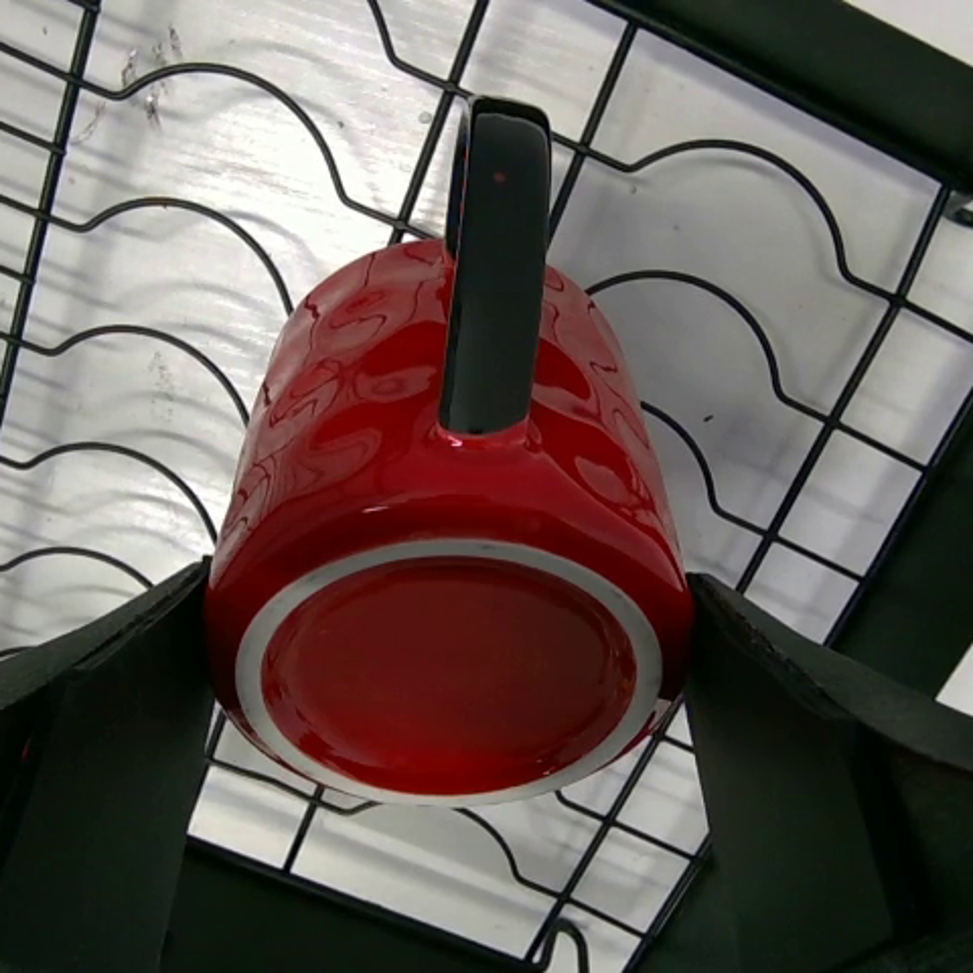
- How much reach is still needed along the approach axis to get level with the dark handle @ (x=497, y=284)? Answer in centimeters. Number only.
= 1.2
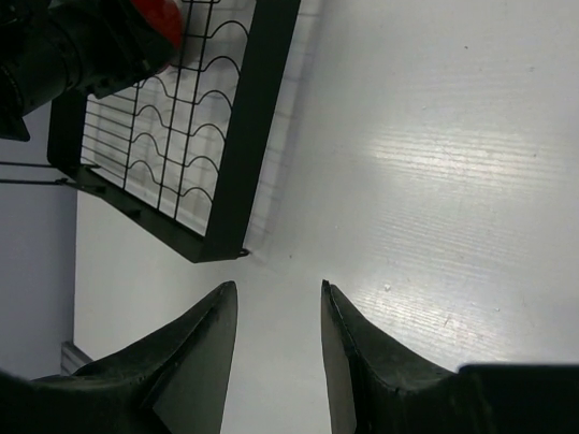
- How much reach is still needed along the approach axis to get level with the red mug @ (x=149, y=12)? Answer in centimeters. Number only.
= 35.9
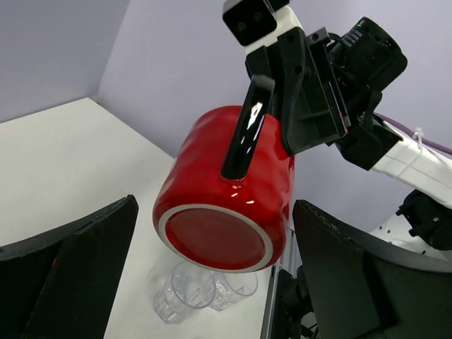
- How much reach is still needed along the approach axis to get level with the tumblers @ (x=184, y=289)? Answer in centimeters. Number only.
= 7.9
